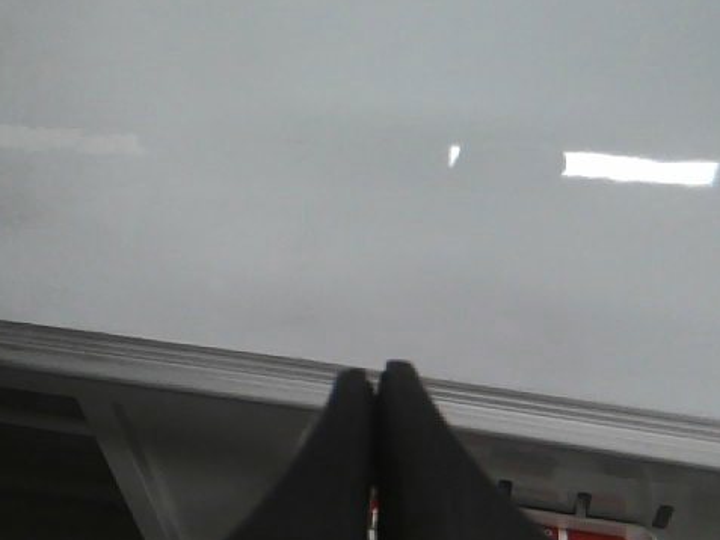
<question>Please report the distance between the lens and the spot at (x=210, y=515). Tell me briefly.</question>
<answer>About 48.4 centimeters.</answer>
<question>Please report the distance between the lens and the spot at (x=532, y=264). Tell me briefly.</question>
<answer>About 28.1 centimeters.</answer>
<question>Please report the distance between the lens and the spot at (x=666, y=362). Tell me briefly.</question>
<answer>About 27.7 centimeters.</answer>
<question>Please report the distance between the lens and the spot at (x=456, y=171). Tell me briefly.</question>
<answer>About 28.0 centimeters.</answer>
